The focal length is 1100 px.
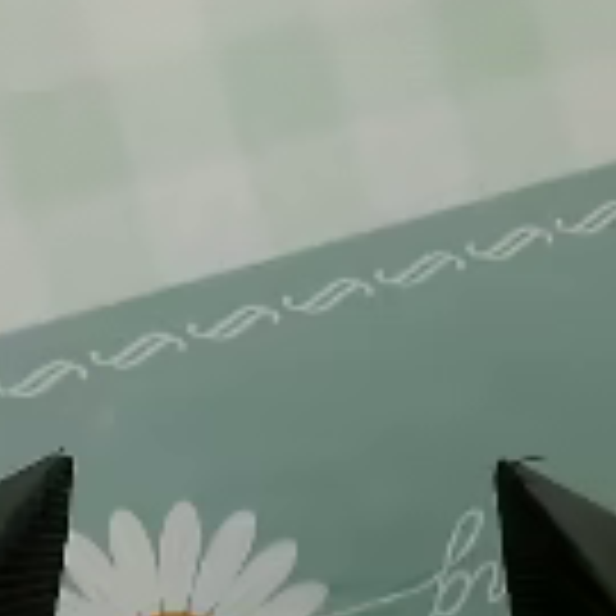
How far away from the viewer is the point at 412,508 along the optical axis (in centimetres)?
39.6

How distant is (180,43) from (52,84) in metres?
0.046

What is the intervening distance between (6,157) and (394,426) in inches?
6.49

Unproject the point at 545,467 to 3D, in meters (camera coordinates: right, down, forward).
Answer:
(0.087, 0.059, 0.403)

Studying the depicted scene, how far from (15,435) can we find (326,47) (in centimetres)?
17.3

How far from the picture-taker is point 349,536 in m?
0.393

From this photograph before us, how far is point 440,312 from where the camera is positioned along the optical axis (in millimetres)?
397

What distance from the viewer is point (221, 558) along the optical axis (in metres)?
0.386

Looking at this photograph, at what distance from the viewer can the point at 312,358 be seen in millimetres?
390

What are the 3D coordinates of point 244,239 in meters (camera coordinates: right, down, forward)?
(-0.022, -0.024, 0.386)

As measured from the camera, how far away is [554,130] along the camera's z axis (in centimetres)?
40.3

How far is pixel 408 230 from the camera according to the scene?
1.295 feet

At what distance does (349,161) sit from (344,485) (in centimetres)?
11.6

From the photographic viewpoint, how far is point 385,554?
39.5 centimetres

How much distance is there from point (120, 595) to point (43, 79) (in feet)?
0.592

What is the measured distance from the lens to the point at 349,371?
392mm

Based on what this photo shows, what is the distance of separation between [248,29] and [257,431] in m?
0.141

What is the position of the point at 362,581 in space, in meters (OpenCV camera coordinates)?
(0.020, 0.099, 0.394)
